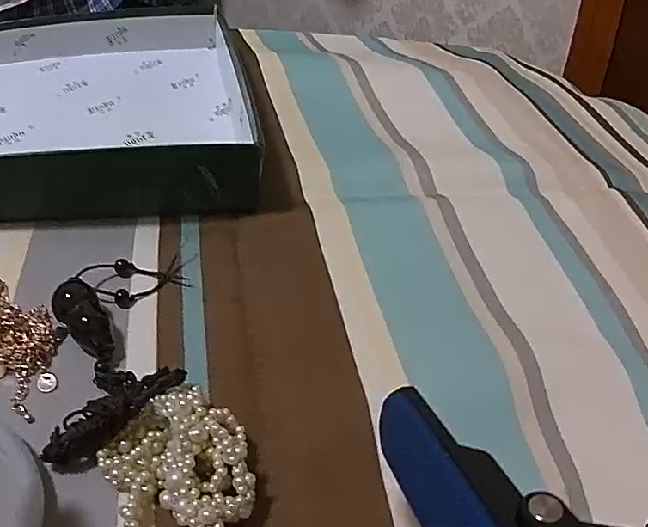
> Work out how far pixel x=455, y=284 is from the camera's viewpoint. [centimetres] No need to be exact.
About 22 centimetres.
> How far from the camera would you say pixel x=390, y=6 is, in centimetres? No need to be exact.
Somewhere near 82 centimetres.
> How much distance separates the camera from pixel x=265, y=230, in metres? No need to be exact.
Maybe 0.23 metres.
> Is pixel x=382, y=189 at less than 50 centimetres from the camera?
yes
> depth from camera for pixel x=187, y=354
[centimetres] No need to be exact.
The depth is 17 centimetres.
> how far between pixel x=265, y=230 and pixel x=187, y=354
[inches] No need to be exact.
Close to 3 inches.
